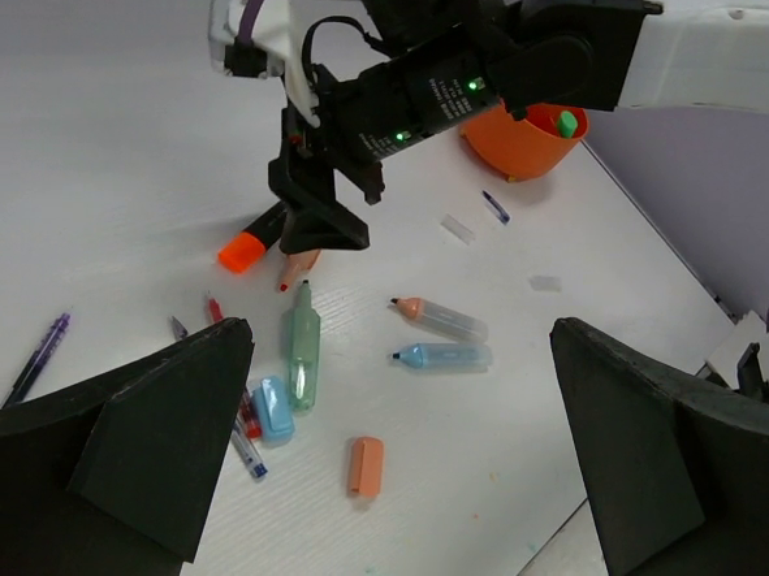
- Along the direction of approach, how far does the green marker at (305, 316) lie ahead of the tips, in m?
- approximately 0.153 m
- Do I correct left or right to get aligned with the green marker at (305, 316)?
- left
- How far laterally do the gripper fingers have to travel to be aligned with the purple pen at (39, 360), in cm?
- left: 23.9 cm
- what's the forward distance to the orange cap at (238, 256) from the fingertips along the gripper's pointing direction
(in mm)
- approximately 192 mm
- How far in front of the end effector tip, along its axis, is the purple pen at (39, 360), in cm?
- approximately 7.9 cm
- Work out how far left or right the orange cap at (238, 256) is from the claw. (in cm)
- left: 14.3 cm
